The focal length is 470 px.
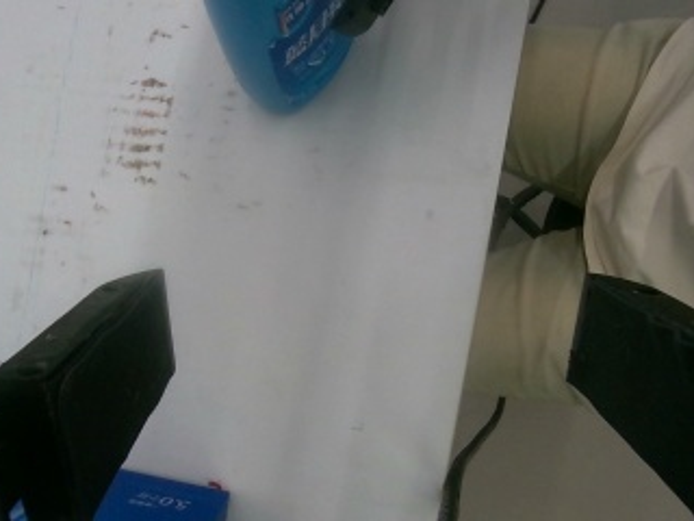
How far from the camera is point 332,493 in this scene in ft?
1.001

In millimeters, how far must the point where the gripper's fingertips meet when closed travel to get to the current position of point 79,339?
65

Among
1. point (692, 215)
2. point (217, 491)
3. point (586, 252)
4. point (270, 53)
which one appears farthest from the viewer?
point (586, 252)

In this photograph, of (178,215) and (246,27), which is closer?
(246,27)

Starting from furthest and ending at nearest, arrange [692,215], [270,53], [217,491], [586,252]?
[586,252] > [692,215] > [217,491] > [270,53]

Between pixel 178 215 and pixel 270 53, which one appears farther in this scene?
pixel 178 215

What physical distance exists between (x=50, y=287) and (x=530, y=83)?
44.4 cm

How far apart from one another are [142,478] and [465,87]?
1.090 feet

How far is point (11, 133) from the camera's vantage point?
1.027ft

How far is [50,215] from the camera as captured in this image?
12.25 inches

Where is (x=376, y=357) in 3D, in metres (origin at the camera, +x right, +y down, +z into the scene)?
(0.019, 0.063, 0.308)

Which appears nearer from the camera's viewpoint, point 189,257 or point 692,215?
point 189,257

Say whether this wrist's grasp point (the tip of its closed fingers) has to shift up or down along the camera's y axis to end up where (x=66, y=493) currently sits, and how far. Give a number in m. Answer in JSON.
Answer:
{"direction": "down", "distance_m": 0.023}

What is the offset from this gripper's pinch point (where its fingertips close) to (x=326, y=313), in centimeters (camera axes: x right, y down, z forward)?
(-1.8, 2.7, 19.5)

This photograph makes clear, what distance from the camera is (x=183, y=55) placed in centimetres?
31.5

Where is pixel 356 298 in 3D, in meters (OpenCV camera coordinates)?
(0.006, 0.025, 0.309)

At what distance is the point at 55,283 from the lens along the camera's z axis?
31.0cm

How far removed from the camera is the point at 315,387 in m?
0.307

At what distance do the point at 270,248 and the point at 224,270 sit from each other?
3.4 centimetres

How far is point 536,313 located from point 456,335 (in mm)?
156

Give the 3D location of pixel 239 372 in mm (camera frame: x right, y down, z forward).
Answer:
(-71, 74, 308)

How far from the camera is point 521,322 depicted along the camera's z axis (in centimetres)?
43.2

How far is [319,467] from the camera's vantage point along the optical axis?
1.003 feet

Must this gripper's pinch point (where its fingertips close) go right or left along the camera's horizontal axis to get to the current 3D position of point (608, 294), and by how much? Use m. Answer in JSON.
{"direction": "right", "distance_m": 0.043}

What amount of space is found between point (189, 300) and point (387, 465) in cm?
16.8

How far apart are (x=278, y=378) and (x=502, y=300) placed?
0.237 meters

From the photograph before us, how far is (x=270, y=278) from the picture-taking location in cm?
31.0
